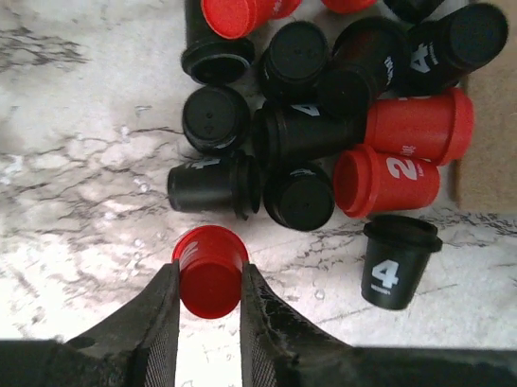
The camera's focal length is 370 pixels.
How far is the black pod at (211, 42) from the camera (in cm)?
17.7
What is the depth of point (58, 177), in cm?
21.8
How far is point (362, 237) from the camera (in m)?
0.21
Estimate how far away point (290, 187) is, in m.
0.17
